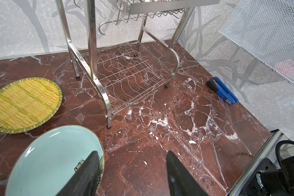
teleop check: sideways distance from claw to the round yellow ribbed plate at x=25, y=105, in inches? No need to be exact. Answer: 13 left
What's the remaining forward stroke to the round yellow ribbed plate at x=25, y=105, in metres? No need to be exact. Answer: 0.24
